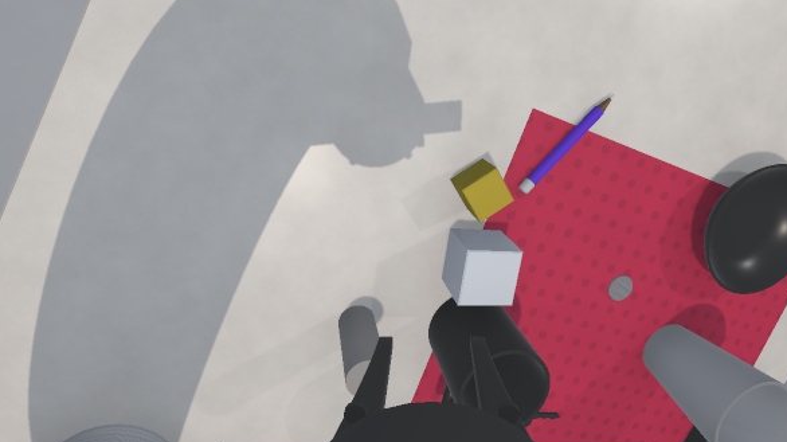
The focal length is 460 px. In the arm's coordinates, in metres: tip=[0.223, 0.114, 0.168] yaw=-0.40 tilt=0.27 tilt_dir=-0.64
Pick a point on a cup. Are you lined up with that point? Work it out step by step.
Cup: at (716, 388)
Going straight down, the gripper lands at: (367, 192)
Error right in the picture ≈ 0.265 m
Error up in the picture ≈ -0.164 m
Picture right, in the arm's axes = (cos(yaw), sin(yaw)) = (cos(-0.40), sin(-0.40)) = (0.921, -0.389)
Picture up, in the arm's axes = (-sin(yaw), cos(yaw)) = (0.389, 0.921)
Move = error right × picture right + error up × picture up = 0.265 × (0.921, -0.389) + (-0.164) × (0.389, 0.921) = (0.180, -0.254) m
New position = tip + move = (0.223, 0.114) + (0.180, -0.254) = (0.403, -0.140) m
Distance to move = √(0.180² + (-0.254)²) = 0.311 m
Lined up (within 0.02 m)? 0.311 ≥ 0.02, so no
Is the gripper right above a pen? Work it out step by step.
Pen: at (564, 147)
Going straight down, the gripper lands at: (367, 192)
Error right in the picture ≈ 0.155 m
Error up in the picture ≈ 0.027 m
Picture right, in the arm's axes = (cos(yaw), sin(yaw)) = (cos(-0.40), sin(-0.40)) = (0.921, -0.389)
Picture up, in the arm's axes = (-sin(yaw), cos(yaw)) = (0.389, 0.921)
Move = error right × picture right + error up × picture up = 0.155 × (0.921, -0.389) + 0.027 × (0.389, 0.921) = (0.153, -0.035) m
New position = tip + move = (0.223, 0.114) + (0.153, -0.035) = (0.376, 0.079) m
Distance to move = √(0.153² + (-0.035)²) = 0.157 m
Lined up (within 0.02 m)? 0.157 ≥ 0.02, so no
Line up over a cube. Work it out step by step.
Cube: at (482, 190)
Going straight down, the gripper lands at: (367, 192)
Error right in the picture ≈ 0.079 m
Error up in the picture ≈ 0.004 m
Picture right, in the arm's axes = (cos(yaw), sin(yaw)) = (cos(-0.40), sin(-0.40)) = (0.921, -0.389)
Picture up, in the arm's axes = (-sin(yaw), cos(yaw)) = (0.389, 0.921)
Move = error right × picture right + error up × picture up = 0.079 × (0.921, -0.389) + 0.004 × (0.389, 0.921) = (0.074, -0.027) m
New position = tip + move = (0.223, 0.114) + (0.074, -0.027) = (0.297, 0.087) m
Distance to move = √(0.074² + (-0.027)²) = 0.079 m
Lined up to begin with (within 0.02 m)? 0.079 ≥ 0.02, so no
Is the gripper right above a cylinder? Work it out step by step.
Cylinder: at (356, 343)
Going straight down, the gripper lands at: (367, 192)
Error right in the picture ≈ -0.017 m
Error up in the picture ≈ -0.093 m
Picture right, in the arm's axes = (cos(yaw), sin(yaw)) = (cos(-0.40), sin(-0.40)) = (0.921, -0.389)
Picture up, in the arm's axes = (-sin(yaw), cos(yaw)) = (0.389, 0.921)
Move = error right × picture right + error up × picture up = -0.017 × (0.921, -0.389) + (-0.093) × (0.389, 0.921) = (-0.052, -0.079) m
New position = tip + move = (0.223, 0.114) + (-0.052, -0.079) = (0.171, 0.035) m
Distance to move = √((-0.052)² + (-0.079)²) = 0.095 m
Lined up (within 0.02 m)? 0.095 ≥ 0.02, so no
